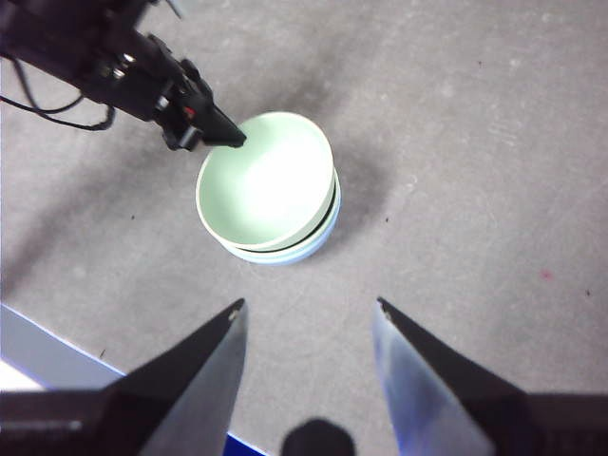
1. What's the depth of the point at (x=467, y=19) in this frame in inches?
~22.0 inches.
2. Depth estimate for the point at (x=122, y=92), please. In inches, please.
~13.1 inches.
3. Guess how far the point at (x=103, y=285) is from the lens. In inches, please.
~19.1 inches.
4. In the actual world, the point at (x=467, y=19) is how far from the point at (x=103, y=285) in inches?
~21.9 inches.
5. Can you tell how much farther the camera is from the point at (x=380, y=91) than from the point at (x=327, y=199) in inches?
~6.5 inches.
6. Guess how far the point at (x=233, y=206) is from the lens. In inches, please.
~16.6 inches.
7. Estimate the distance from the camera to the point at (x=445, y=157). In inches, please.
~18.8 inches.
